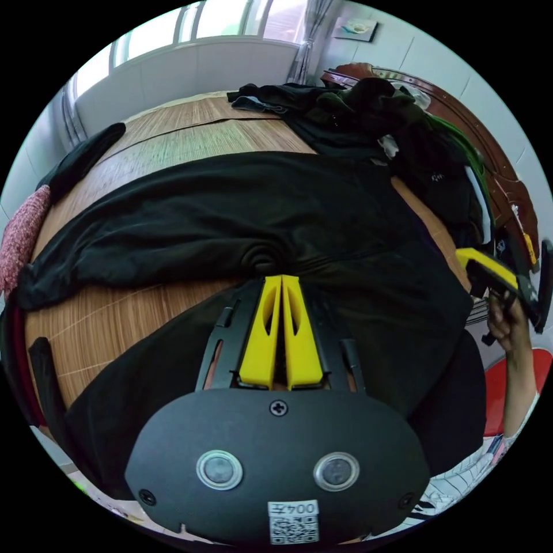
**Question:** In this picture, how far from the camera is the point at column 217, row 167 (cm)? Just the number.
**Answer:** 21.1

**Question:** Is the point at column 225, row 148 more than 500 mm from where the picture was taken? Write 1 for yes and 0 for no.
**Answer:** 0

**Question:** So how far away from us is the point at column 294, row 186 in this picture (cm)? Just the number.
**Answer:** 23.1

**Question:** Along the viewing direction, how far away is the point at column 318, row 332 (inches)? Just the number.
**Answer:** 3.2

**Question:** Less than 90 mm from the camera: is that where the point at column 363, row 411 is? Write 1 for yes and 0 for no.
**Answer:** 1

